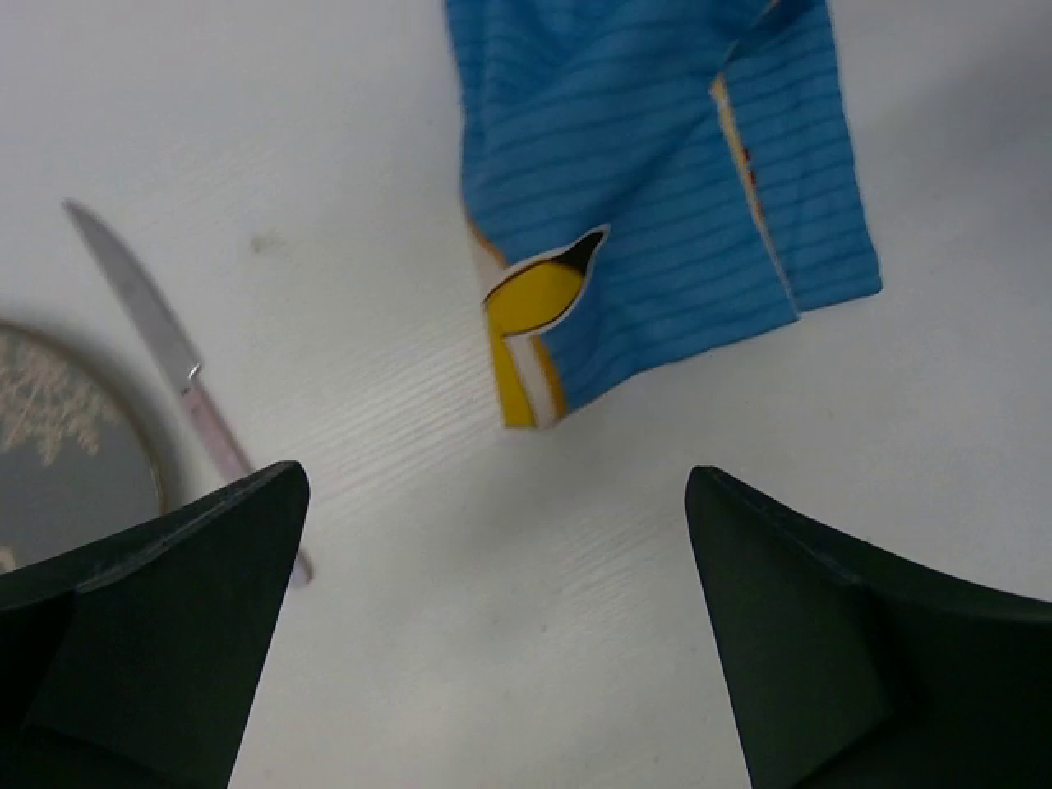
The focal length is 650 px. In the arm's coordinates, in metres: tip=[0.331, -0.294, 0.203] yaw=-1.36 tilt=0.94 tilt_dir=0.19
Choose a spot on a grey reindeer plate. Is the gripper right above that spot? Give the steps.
Grey reindeer plate: at (78, 469)
Spot straight below the gripper: (501, 456)
Gap right in the image ≈ -0.217 m
Gap up in the image ≈ -0.008 m
Image right, in the arm's axes = (cos(yaw), sin(yaw)) = (cos(-1.36), sin(-1.36)) = (0.209, -0.978)
Image up, in the arm's axes = (-sin(yaw), cos(yaw)) = (0.978, 0.209)
Move = gap right × image right + gap up × image up = -0.217 × (0.209, -0.978) + (-0.008) × (0.978, 0.209) = (-0.053, 0.211) m
Target = tip + move = (0.331, -0.294) + (-0.053, 0.211) = (0.278, -0.083) m
Distance to move = √((-0.053)² + 0.211²) = 0.218 m
Lined up (within 0.02 m)? 0.218 ≥ 0.02, so no
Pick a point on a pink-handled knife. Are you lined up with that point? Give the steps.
Pink-handled knife: at (148, 311)
Spot straight below the gripper: (501, 456)
Gap right in the image ≈ -0.186 m
Gap up in the image ≈ 0.074 m
Image right, in the arm's axes = (cos(yaw), sin(yaw)) = (cos(-1.36), sin(-1.36)) = (0.209, -0.978)
Image up, in the arm's axes = (-sin(yaw), cos(yaw)) = (0.978, 0.209)
Move = gap right × image right + gap up × image up = -0.186 × (0.209, -0.978) + 0.074 × (0.978, 0.209) = (0.033, 0.197) m
Target = tip + move = (0.331, -0.294) + (0.033, 0.197) = (0.364, -0.097) m
Distance to move = √(0.033² + 0.197²) = 0.200 m
Lined up (within 0.02 m)? 0.200 ≥ 0.02, so no
